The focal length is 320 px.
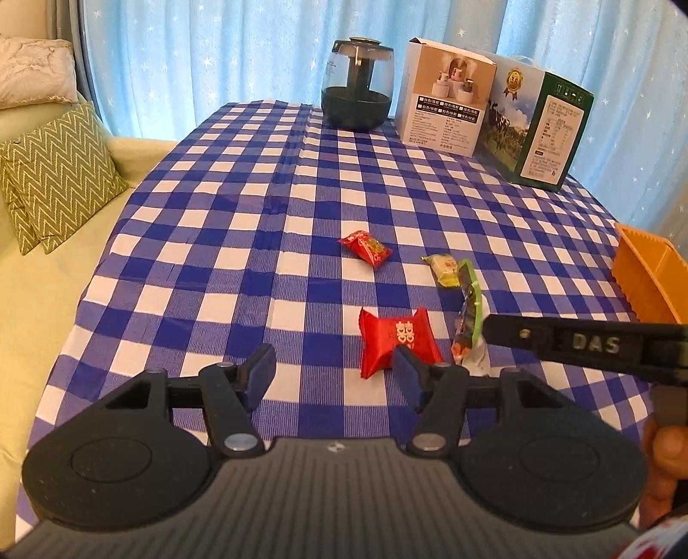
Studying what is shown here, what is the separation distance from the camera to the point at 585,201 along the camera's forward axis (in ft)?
1.58

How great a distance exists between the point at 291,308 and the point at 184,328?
0.273 ft

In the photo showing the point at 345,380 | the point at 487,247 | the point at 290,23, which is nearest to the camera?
the point at 345,380

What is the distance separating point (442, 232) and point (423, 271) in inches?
2.82

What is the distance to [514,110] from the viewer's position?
0.42 metres

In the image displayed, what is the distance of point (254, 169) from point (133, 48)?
36.64 inches

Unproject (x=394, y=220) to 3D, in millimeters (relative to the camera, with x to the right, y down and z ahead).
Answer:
(63, -55, 338)

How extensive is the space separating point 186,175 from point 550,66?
0.82 meters

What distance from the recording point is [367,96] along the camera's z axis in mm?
511

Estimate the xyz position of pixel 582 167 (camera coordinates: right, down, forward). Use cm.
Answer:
(72.4, -30.6, 69.6)

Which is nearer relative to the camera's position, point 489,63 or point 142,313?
point 142,313

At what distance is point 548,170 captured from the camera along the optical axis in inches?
17.59

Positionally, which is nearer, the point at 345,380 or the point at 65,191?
the point at 345,380

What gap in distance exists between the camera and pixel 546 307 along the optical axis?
0.893ft

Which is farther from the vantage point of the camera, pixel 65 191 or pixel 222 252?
pixel 65 191

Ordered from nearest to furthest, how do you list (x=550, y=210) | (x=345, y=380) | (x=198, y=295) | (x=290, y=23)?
1. (x=345, y=380)
2. (x=198, y=295)
3. (x=550, y=210)
4. (x=290, y=23)

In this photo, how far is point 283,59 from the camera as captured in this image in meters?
0.72

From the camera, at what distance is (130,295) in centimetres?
22.7

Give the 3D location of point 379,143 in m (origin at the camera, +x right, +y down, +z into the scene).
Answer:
(0.073, -0.213, 0.499)

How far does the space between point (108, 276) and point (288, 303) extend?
0.17 metres

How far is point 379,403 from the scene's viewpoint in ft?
0.64

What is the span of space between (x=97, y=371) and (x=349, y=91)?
0.54m

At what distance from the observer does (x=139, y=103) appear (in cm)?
88.5
